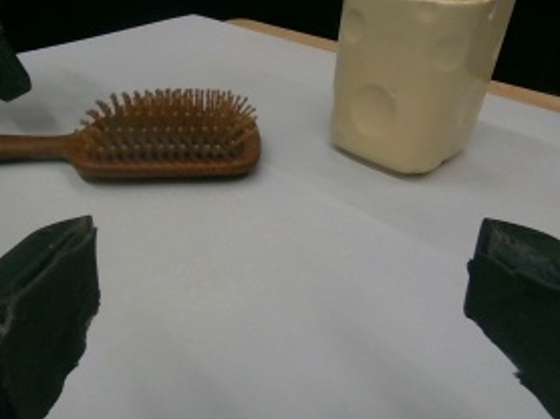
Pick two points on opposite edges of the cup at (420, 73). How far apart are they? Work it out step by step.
Real size ~ 9.8 cm
Edges: (337, 63), (489, 82)
Size in pixels = sqrt((489 - 337)**2 + (82 - 63)**2) = 153 px
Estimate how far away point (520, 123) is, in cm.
35.7
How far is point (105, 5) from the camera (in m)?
1.212
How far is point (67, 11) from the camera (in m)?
1.141
